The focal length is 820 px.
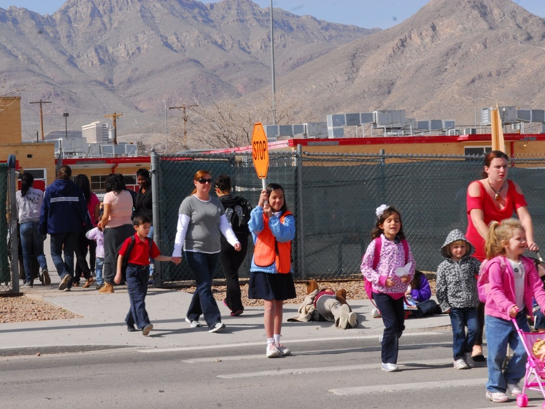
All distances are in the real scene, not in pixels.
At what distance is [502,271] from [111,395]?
3108 mm

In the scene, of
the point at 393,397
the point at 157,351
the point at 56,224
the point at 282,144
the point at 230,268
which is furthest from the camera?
the point at 282,144

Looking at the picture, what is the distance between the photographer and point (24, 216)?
1264 centimetres

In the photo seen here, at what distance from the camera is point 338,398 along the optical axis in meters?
6.20

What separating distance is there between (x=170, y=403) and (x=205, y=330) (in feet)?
10.5

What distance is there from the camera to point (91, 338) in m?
8.77

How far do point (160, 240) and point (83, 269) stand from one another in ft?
5.08

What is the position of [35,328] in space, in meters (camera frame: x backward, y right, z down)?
(-9.34, -2.70, 1.41)

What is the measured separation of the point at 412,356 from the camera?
788cm

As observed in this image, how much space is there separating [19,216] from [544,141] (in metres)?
21.3

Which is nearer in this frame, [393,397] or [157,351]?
[393,397]

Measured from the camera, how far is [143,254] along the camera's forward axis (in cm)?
899

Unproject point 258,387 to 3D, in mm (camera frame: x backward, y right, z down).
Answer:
(-6581, -115, 1468)

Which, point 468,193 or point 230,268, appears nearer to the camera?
point 468,193

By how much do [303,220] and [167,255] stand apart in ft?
7.11

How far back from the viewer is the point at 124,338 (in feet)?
29.0

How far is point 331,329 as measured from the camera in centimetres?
934

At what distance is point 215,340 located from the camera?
28.7 ft

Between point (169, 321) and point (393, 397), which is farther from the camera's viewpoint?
point (169, 321)

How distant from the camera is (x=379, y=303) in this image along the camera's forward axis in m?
7.02

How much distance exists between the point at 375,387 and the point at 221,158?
6.57 metres

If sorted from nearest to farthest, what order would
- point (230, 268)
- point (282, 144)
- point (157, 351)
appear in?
1. point (157, 351)
2. point (230, 268)
3. point (282, 144)

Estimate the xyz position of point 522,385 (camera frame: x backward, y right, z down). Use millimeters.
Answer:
(-6339, 1919, 1390)
